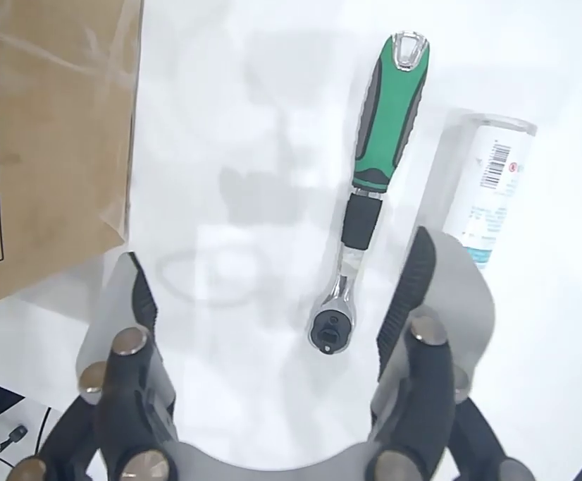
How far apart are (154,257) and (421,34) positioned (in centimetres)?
24.3

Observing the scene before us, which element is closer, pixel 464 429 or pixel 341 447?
pixel 464 429

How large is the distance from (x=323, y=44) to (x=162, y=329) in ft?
0.815

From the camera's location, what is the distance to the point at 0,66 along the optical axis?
0.462 ft

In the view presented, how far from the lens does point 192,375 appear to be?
29.6cm

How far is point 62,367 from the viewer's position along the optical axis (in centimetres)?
31.8

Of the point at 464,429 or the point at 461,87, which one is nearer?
the point at 464,429

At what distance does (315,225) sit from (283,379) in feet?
0.431

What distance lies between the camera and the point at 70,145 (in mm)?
193

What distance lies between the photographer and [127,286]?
0.339 ft

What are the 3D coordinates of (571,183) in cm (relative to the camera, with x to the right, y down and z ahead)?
(17.2, -3.3, 20.2)

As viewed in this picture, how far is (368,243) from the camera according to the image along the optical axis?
0.738ft

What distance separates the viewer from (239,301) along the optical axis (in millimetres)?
267

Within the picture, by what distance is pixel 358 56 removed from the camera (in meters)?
0.202

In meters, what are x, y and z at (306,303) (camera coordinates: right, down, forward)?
(0.011, 0.050, 0.258)

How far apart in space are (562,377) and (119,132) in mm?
355

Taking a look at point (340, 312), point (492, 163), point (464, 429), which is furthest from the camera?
point (340, 312)

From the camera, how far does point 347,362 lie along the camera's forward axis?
26.6 cm

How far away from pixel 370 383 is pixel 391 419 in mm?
217

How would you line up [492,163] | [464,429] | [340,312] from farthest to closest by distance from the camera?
[340,312] > [492,163] > [464,429]

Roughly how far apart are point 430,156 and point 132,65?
0.677ft

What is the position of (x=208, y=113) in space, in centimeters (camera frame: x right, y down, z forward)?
(-5.7, -8.4, 22.9)

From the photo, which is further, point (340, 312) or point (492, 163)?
point (340, 312)
